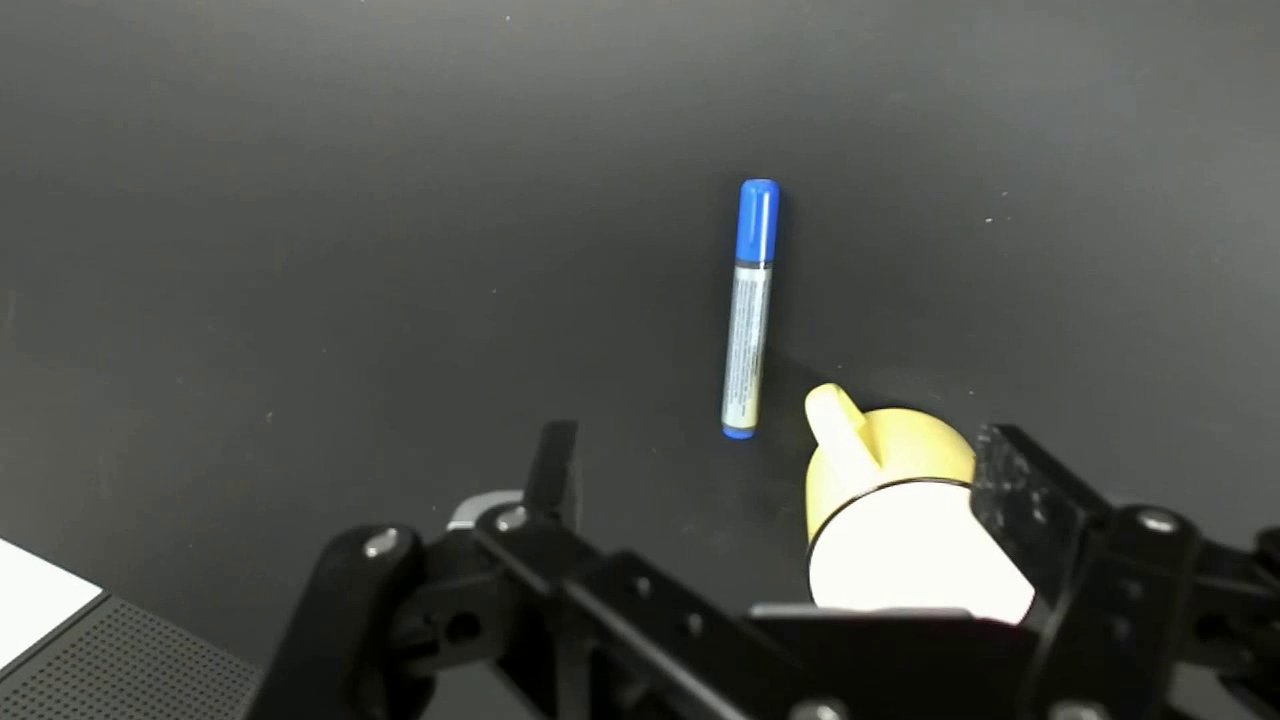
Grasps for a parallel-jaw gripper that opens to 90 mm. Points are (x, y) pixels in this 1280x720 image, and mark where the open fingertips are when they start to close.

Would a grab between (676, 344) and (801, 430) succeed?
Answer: No

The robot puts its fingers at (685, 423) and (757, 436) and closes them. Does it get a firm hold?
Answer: No

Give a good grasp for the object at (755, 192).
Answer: [[708, 308], [792, 315]]

